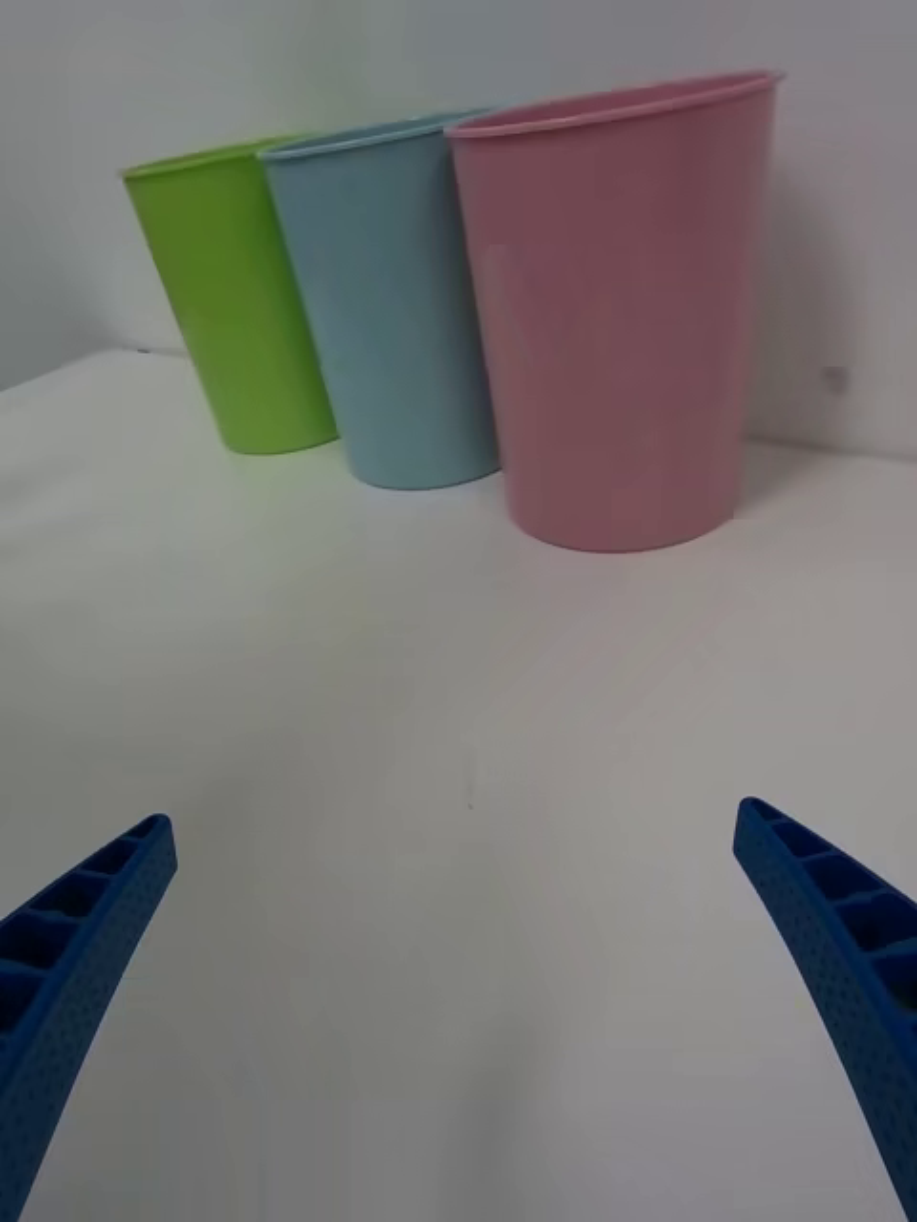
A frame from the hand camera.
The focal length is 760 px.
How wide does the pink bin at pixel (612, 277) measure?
Width-wise, the pink bin at pixel (612, 277) comes in at 141 mm.
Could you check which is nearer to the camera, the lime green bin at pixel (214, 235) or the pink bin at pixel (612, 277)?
Comparing the lime green bin at pixel (214, 235) with the pink bin at pixel (612, 277), the nearer to the camera is the pink bin.
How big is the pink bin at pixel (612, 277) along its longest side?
Measured along its longest side, the pink bin at pixel (612, 277) is about 264 mm.
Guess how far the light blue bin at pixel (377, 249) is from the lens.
The z-distance from the camera to the light blue bin at pixel (377, 249) is 448 mm.
